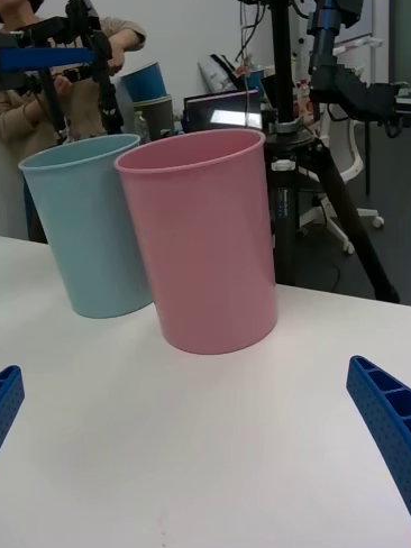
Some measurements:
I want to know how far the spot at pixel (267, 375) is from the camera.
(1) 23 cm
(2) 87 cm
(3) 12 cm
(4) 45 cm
(4) 45 cm
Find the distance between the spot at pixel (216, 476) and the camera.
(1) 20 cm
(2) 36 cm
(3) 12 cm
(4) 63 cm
(2) 36 cm
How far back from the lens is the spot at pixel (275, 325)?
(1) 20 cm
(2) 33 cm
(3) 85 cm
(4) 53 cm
(4) 53 cm
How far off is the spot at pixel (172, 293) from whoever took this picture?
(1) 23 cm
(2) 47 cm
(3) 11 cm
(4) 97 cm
(2) 47 cm
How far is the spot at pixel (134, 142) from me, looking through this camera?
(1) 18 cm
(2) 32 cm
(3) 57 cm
(3) 57 cm
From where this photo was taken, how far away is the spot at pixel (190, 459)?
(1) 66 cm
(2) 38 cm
(2) 38 cm
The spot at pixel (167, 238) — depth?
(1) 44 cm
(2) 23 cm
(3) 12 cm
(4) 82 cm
(1) 44 cm
